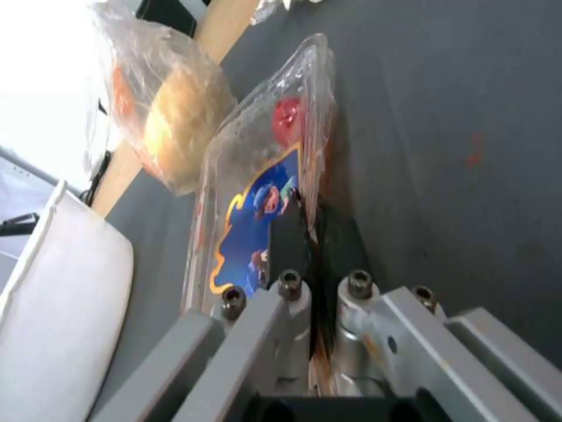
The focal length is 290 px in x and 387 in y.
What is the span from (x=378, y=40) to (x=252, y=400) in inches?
6.83

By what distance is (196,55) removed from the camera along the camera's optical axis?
0.241 metres

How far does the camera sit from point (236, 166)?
206mm

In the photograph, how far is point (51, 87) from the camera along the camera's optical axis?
2.257ft

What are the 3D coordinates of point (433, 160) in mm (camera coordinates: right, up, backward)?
(68, 17, -126)

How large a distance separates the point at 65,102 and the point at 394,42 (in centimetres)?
83.8

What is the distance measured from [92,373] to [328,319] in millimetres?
287

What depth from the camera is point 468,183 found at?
11.3cm

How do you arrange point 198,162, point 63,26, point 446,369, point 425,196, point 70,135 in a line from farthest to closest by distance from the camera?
point 70,135, point 63,26, point 198,162, point 425,196, point 446,369

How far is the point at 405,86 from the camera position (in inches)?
5.94

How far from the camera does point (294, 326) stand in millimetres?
88

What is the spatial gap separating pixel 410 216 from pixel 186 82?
0.186 m

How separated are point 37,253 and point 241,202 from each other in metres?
0.206

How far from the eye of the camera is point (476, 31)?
0.437 ft

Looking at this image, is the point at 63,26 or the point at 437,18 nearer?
the point at 437,18

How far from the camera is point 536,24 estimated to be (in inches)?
4.53

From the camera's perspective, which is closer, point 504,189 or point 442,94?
point 504,189

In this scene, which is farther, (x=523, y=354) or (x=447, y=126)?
(x=447, y=126)

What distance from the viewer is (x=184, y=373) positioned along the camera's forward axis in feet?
0.224

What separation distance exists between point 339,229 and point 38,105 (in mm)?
905

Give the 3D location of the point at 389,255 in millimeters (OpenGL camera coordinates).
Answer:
(47, -15, -125)

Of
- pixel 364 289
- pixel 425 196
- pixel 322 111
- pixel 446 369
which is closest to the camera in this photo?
pixel 446 369

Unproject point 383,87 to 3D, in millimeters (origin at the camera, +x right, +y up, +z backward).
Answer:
(58, 52, -161)
